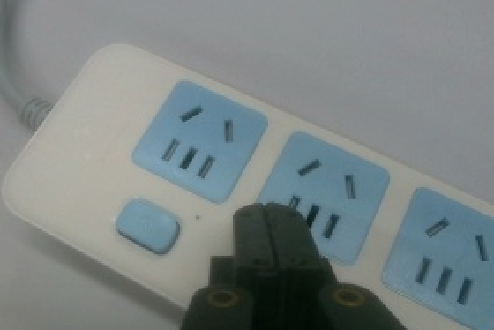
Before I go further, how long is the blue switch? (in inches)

About 0.7 in

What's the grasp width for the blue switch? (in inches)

About 0.5 in

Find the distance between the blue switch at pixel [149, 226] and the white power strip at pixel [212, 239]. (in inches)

About 0.8 in

